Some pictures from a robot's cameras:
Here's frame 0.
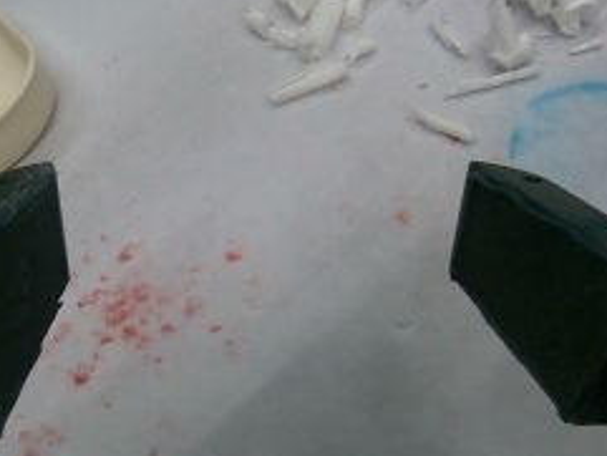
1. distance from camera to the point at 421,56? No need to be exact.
The camera is 176 millimetres from the point at 421,56.
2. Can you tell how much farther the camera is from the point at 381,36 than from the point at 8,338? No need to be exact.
Something like 106 millimetres.
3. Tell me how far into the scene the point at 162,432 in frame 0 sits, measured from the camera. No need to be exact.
The depth is 124 millimetres.
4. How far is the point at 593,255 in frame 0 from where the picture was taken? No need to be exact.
The point at 593,255 in frame 0 sits about 77 millimetres away.
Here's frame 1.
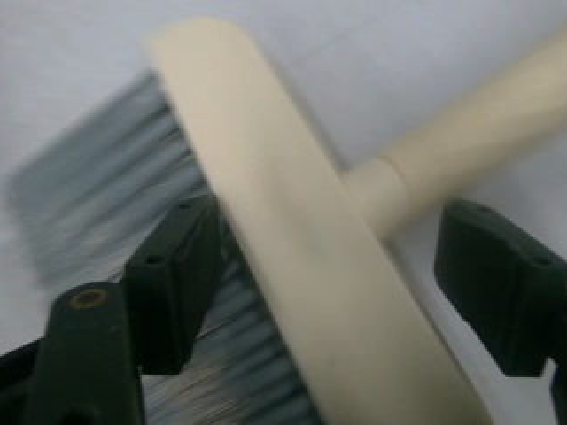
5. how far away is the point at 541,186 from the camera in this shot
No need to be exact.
The depth is 126 millimetres.
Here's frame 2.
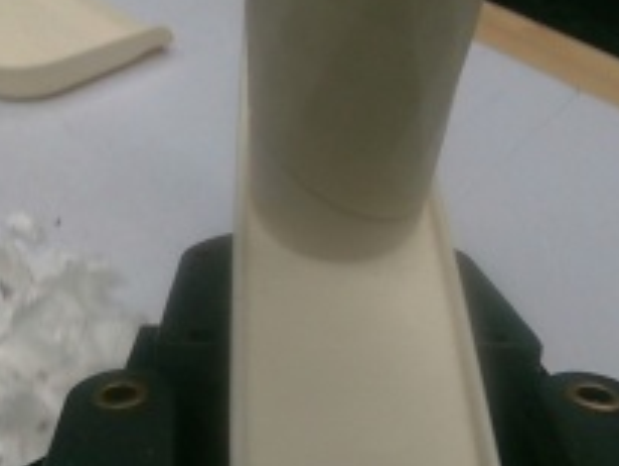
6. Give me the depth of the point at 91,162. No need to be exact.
I'd say 284 millimetres.
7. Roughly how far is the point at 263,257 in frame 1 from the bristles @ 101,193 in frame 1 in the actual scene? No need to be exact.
75 millimetres
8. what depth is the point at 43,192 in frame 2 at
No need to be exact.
Somewhere near 266 millimetres.
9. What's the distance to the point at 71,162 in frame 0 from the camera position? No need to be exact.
Close to 178 millimetres.
